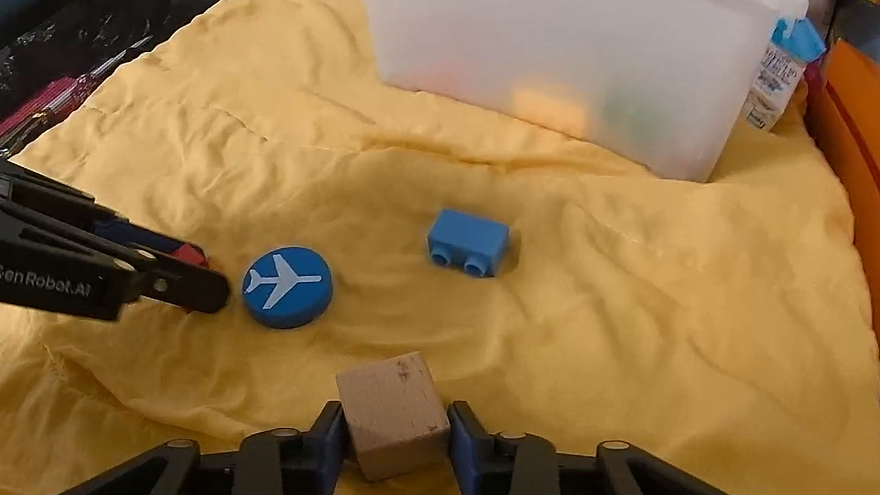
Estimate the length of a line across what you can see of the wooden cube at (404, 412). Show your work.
True size ≈ 2.6 cm
Endpoints: (348, 428), (441, 402)
Size in the image = √((441 - 348)² + (428 - 402)²) = 97 px
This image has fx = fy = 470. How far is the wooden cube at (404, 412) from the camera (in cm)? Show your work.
Depth = focal length · true size / size in the image = 470 · 2.6 / 97 = 12.6 cm
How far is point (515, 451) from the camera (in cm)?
9.6
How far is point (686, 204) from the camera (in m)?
0.213
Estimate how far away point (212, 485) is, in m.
0.084
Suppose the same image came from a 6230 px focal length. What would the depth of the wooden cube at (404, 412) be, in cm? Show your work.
Depth = focal length · true size / size in the image = 6230 · 2.6 / 97 = 167.0 cm
